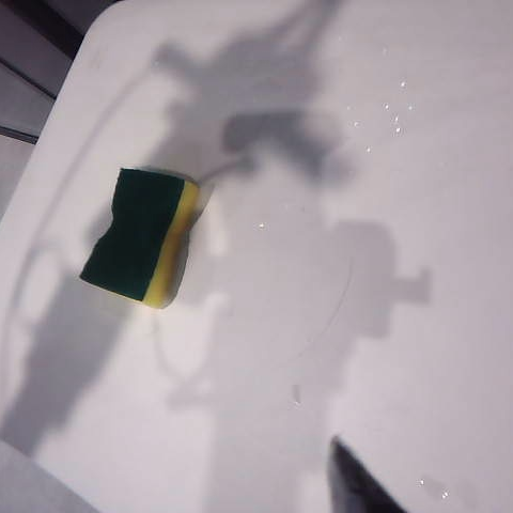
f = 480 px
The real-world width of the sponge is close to 0.071 m.
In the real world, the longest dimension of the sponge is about 0.106 m.
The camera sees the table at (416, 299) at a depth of 0.290 m.
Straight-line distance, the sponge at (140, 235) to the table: 0.208 m.
